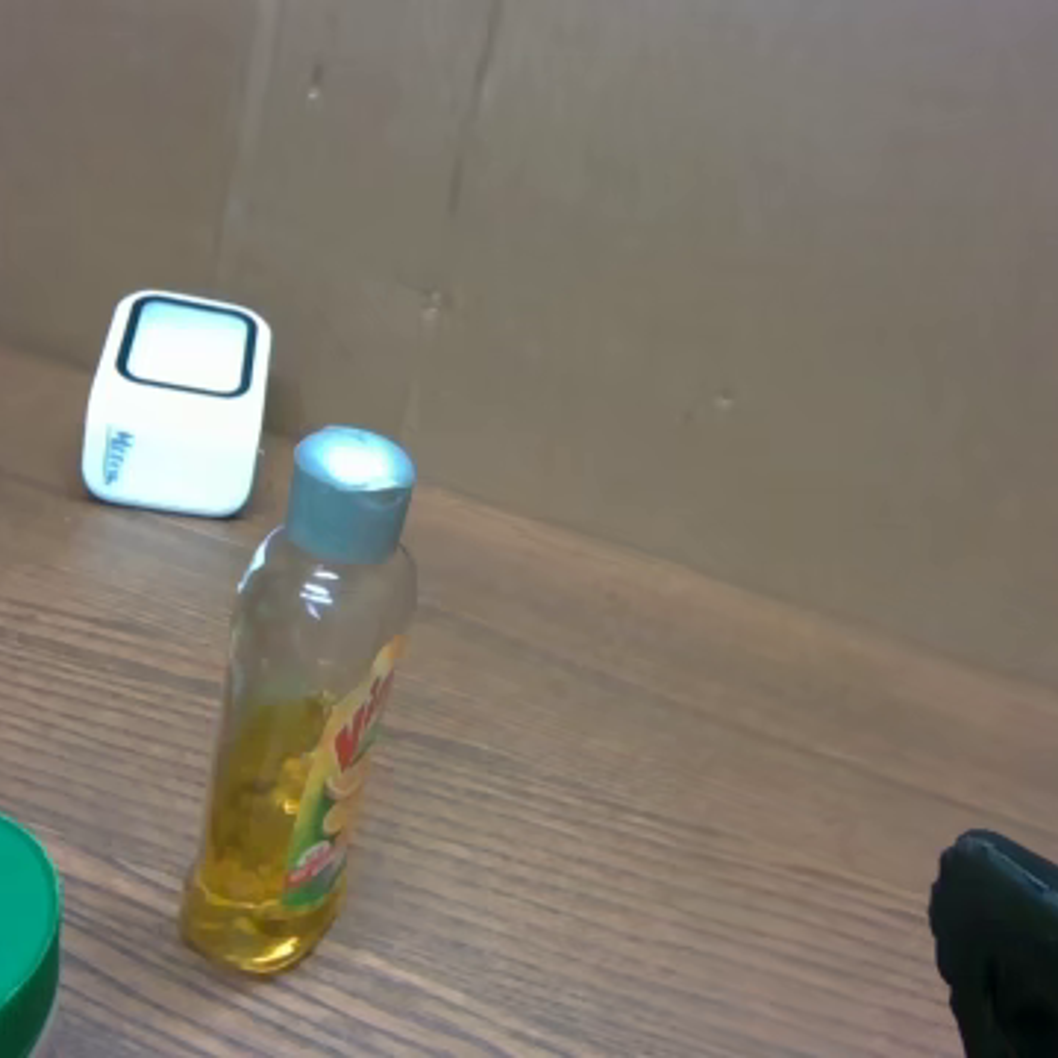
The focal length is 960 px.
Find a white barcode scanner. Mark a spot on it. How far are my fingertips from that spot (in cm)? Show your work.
Where the fingertips would meet: pixel (477, 874), depth ≈ 9.5 cm
White barcode scanner: pixel (177, 395), depth ≈ 51.0 cm
Forward = object depth − fingertip depth = 51.0 − 9.5 = 41.5 cm
Right of the fingertips ≈ -16.1 cm
Down from the fingertips ≈ -10.4 cm
Total distance = √(forward² + right² + down²) = √(41.5² + (-16.1)² + (-10.4)²) = 45.7 cm
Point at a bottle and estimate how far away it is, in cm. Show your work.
Location: (327, 586)
Edges: (226, 682), (378, 717)
Span in the image = √((378 − 226)² + (717 − 682)²) = 156 px
Real span ≈ 4.1 cm
Distance from the camera = focal length × real span / span in the image = 960 × 4.1 / 156 = 25.2 cm
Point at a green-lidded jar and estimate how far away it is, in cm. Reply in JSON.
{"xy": [22, 894], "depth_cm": 19.5}
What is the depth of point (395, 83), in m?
0.57
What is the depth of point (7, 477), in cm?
51.4
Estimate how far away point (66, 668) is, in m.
0.39
